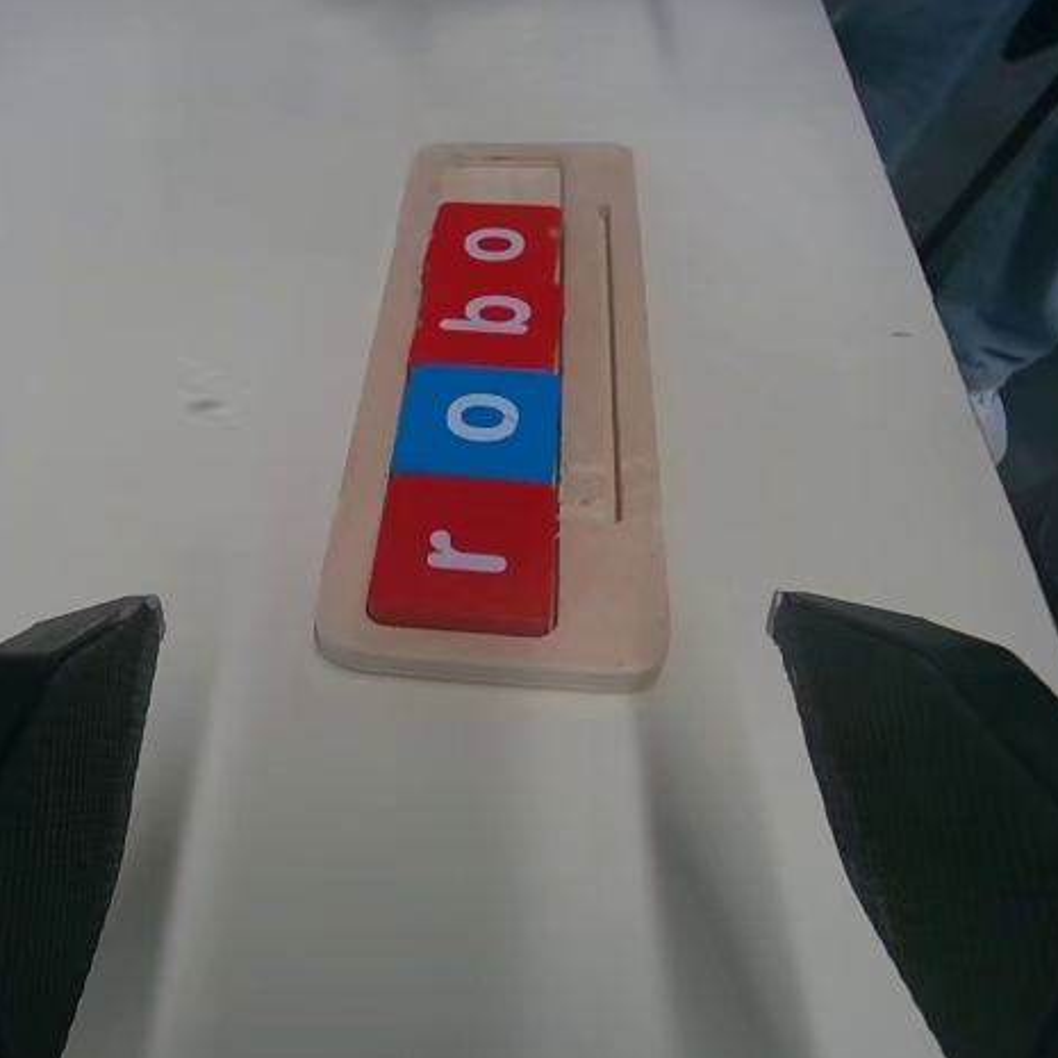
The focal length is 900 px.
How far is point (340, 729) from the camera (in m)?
0.157
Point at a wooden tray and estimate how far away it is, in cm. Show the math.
Pixel: (635, 403)
Edges: (361, 409), (654, 420)
Size in the image = √((654 − 361)² + (420 − 409)²) = 293 px
Actual size ≈ 6.2 cm
Distance from the camera = focal length × actual size / size in the image = 900 × 6.2 / 293 = 19.0 cm
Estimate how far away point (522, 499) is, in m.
0.168
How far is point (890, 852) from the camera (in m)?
0.080
